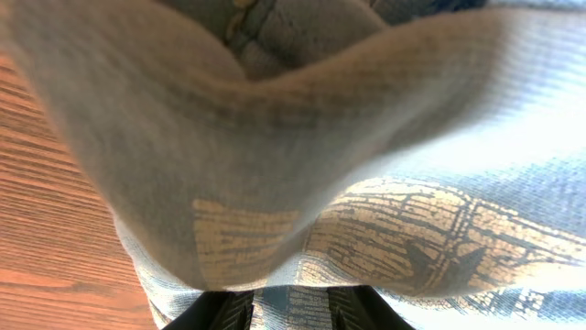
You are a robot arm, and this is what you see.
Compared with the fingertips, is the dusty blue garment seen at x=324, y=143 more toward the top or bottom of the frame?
top

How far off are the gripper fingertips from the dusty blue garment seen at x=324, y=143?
1.8 inches

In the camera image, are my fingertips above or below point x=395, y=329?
above

